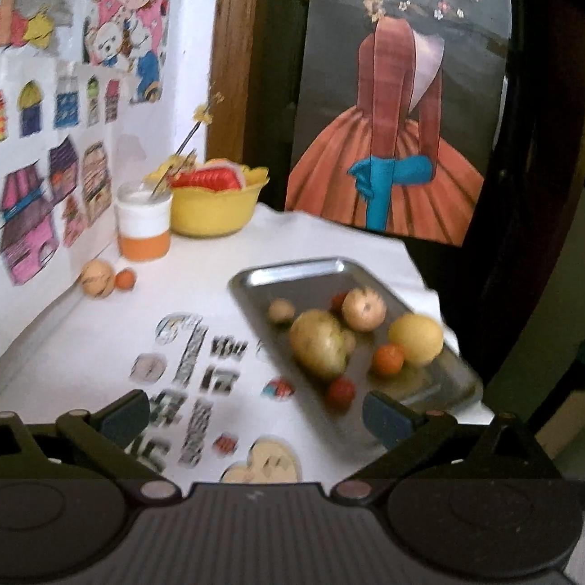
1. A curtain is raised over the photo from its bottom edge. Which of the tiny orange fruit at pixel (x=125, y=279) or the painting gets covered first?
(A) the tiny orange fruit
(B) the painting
(A)
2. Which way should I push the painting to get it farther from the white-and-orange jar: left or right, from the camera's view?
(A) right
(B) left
(A)
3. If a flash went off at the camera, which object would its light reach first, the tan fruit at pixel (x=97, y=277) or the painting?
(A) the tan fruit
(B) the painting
(A)
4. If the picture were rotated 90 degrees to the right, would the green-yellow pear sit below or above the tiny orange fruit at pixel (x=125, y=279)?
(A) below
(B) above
(A)
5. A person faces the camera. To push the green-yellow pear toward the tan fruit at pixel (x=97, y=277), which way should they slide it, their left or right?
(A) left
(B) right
(B)
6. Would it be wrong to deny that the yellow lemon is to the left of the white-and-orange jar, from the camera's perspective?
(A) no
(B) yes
(A)
